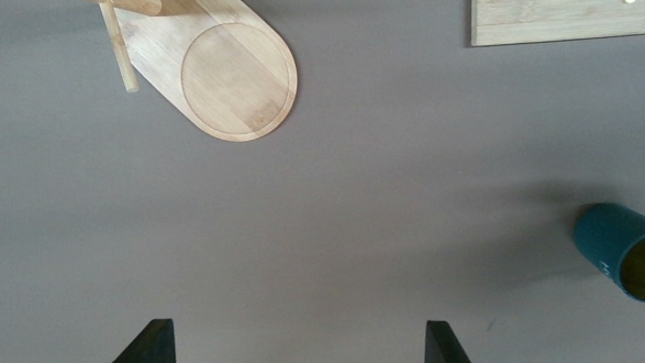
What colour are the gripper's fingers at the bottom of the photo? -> They are black or very dark grey.
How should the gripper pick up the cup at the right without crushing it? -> Close the jaws gently around its outer sides and stop as soon as the grip is firm.
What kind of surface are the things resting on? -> A plain, smooth grey surface
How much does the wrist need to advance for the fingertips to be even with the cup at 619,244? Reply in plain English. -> 28.6 cm or so.
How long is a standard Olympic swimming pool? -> An Olympic swimming pool is 50 metres long.
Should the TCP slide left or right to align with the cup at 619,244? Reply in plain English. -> Right for the cup at 619,244.
